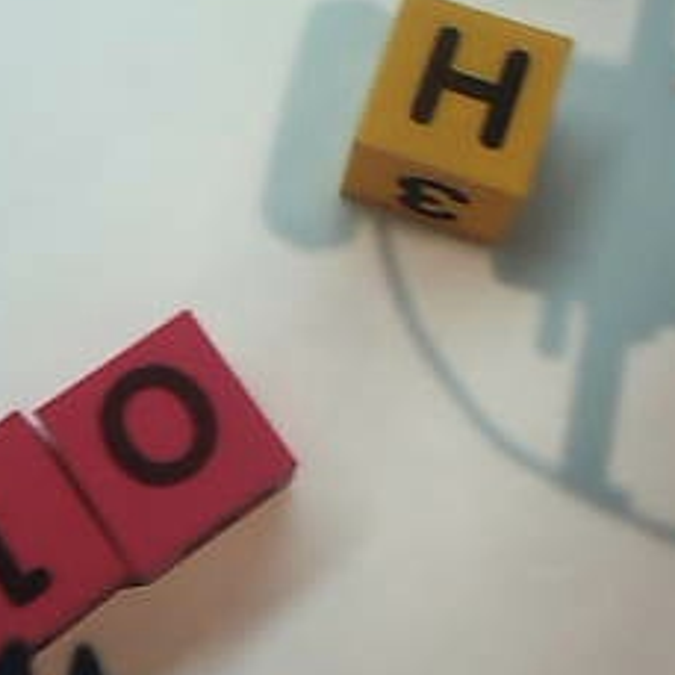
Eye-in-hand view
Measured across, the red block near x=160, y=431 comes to 49 millimetres.
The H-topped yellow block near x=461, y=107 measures 50 millimetres across.
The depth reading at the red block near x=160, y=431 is 352 millimetres.
